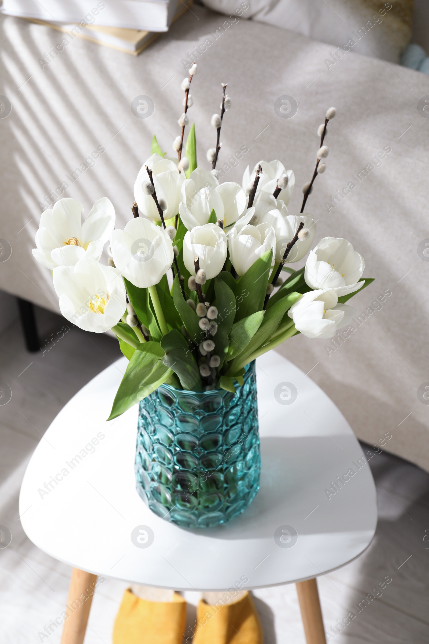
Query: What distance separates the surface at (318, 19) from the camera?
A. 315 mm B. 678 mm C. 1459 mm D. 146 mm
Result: C
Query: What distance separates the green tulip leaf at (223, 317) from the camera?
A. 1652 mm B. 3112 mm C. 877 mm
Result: C
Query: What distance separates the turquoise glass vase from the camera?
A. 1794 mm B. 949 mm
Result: B
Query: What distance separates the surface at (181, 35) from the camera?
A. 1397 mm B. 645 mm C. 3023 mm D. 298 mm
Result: A
